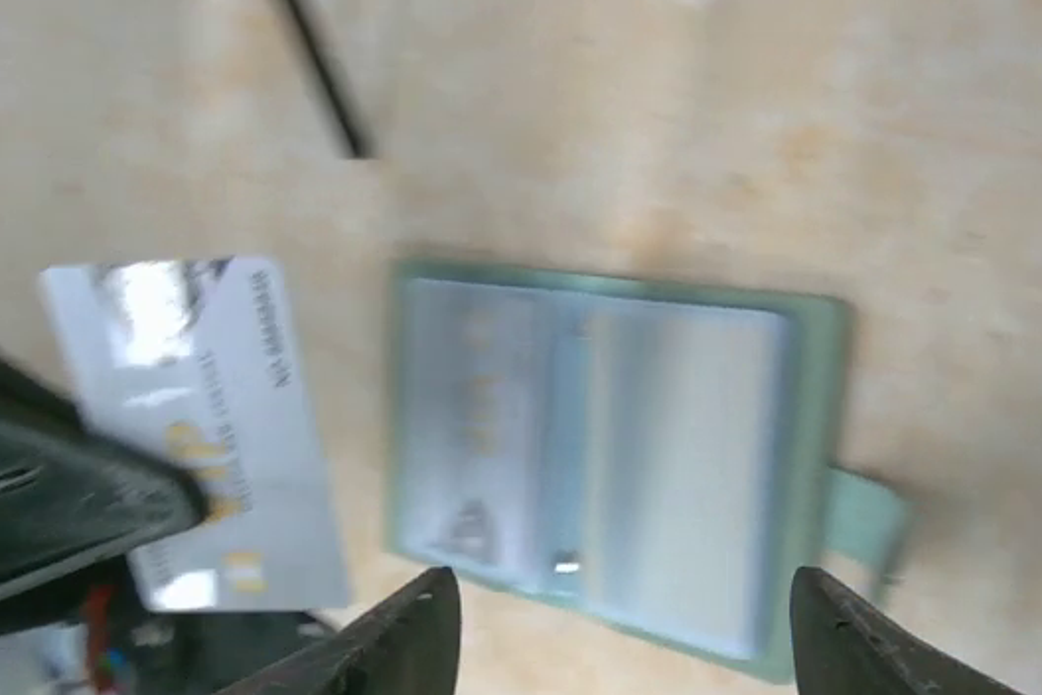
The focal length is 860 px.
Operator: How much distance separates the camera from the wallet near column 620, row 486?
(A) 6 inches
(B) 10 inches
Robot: (B)
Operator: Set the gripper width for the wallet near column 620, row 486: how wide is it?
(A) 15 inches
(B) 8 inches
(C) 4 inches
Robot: (C)
